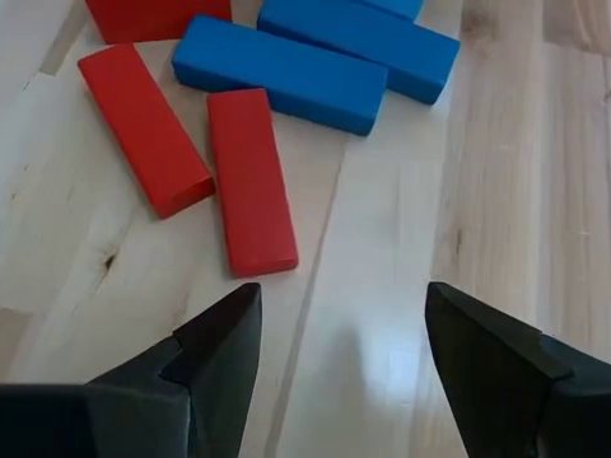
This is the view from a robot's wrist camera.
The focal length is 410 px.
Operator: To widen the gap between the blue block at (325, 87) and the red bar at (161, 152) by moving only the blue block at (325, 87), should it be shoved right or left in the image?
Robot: right
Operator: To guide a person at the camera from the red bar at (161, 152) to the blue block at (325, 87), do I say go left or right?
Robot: right
